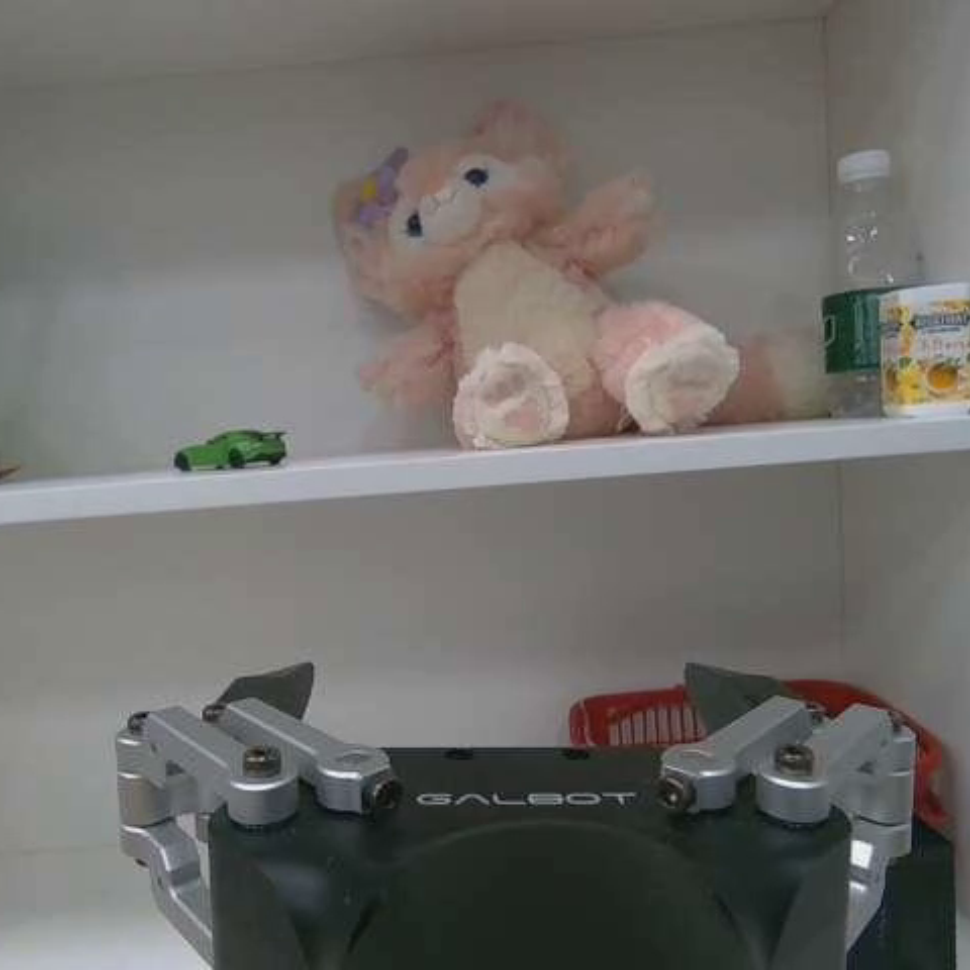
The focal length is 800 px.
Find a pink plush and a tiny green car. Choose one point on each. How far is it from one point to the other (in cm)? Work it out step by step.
Pink plush: pixel (518, 304), depth ≈ 56.0 cm
Tiny green car: pixel (231, 449), depth ≈ 51.2 cm
Offset across the image ≈ 21.6 cm
Depth offset = 56.0 − 51.2 = 4.8 cm
Total distance = √(offset across the image² + depth offset²) = √(21.6² + 4.8²) = 22.1 cm
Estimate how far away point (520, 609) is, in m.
0.70
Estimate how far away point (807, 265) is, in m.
0.67
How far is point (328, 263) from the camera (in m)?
0.67
